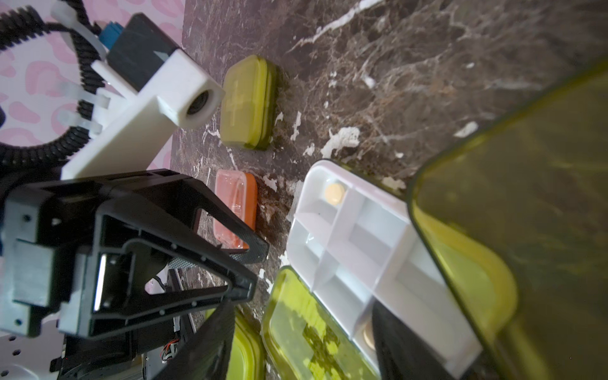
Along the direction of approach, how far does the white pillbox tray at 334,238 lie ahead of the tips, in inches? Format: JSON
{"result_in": 1.0}
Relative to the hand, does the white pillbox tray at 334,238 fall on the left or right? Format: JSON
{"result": "right"}
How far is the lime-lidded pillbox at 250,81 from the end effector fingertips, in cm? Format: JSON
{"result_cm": 15.8}
